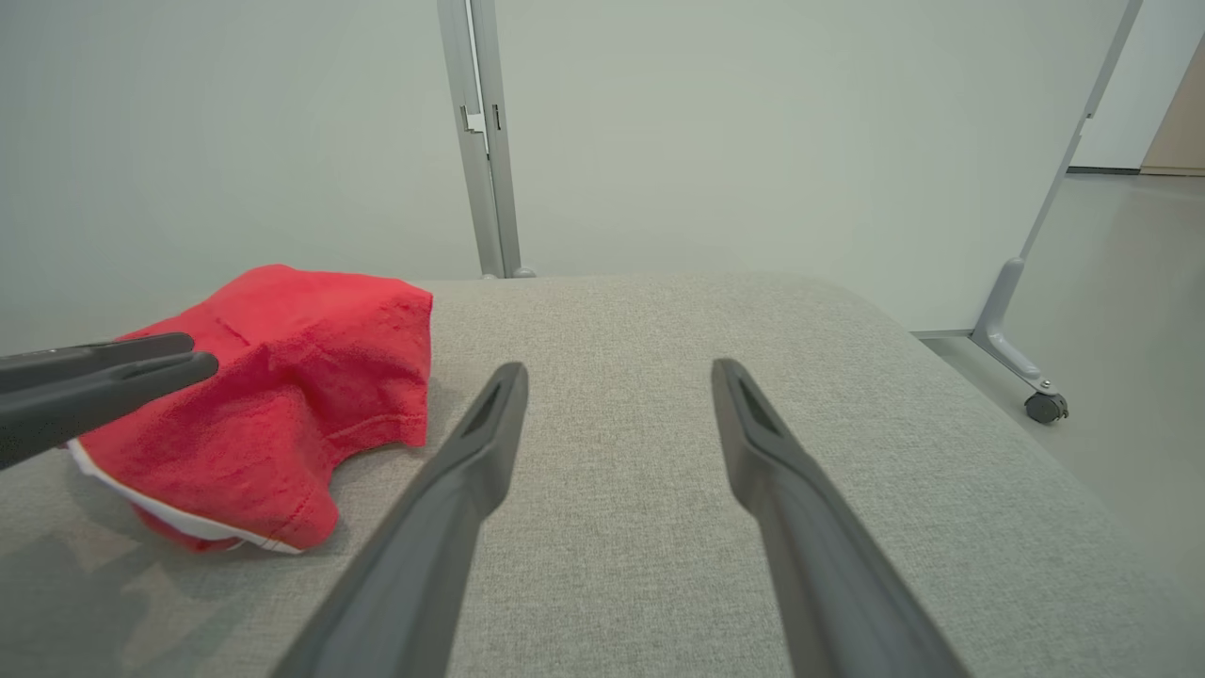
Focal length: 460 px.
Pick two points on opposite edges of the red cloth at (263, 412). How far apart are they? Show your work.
Real span ≈ 13.4 cm
Endpoints: (218, 523), (321, 273)
Apparent span = √((321 − 218)² + (523 − 273)²) = 270 px
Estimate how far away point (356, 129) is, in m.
0.647
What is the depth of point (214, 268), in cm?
73.5
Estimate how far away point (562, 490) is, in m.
0.237
